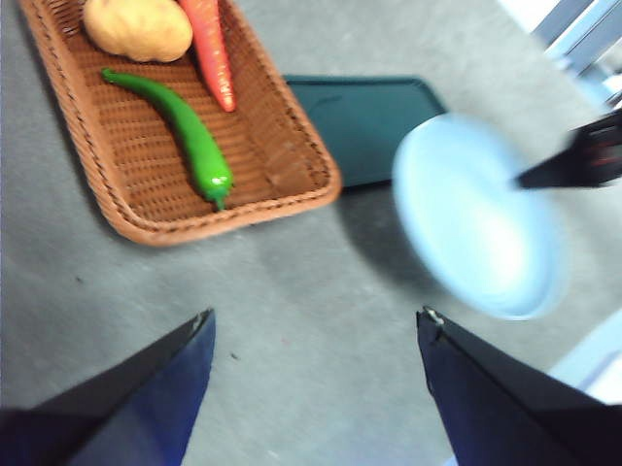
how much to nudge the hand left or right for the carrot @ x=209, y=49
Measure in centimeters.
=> left: 10.5 cm
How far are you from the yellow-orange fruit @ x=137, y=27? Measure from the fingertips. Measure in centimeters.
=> around 36.5 cm
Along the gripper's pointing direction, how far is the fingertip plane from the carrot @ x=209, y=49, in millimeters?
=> around 348 mm
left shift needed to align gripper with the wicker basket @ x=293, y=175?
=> yep
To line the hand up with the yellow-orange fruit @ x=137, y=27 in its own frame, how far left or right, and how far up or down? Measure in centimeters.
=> left: 15.8 cm and up: 10.5 cm
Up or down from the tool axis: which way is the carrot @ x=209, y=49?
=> up
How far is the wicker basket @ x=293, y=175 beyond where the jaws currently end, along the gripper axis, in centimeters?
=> around 28.7 cm
